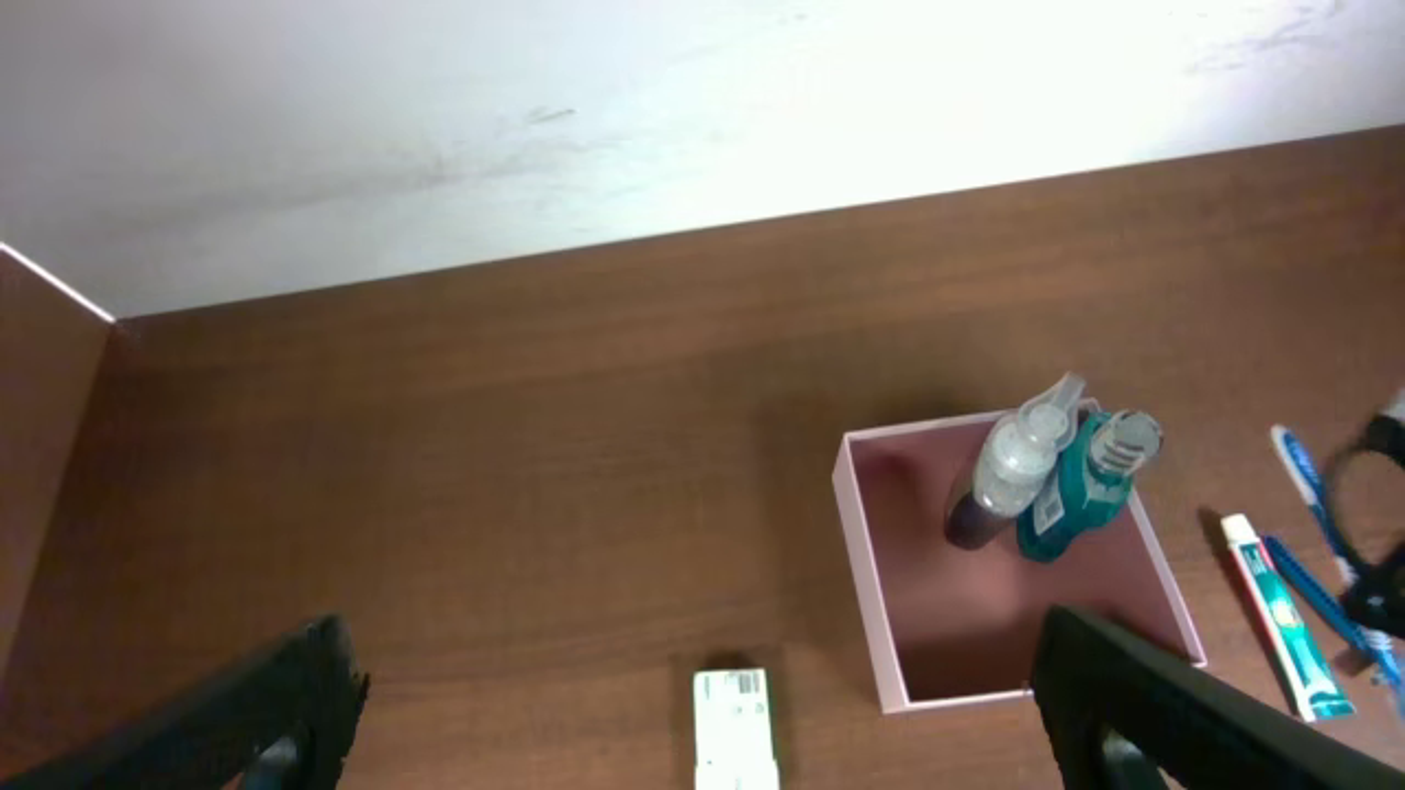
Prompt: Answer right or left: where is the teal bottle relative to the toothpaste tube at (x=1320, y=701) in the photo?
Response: left

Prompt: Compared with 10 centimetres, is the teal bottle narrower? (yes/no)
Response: yes

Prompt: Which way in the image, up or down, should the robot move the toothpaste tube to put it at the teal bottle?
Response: up

